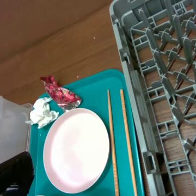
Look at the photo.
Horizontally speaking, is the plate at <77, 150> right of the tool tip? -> No
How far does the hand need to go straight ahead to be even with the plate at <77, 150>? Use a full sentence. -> Counting only the direction the gripper points, the plate at <77, 150> is ahead of the jaw tips by 0.257 m.
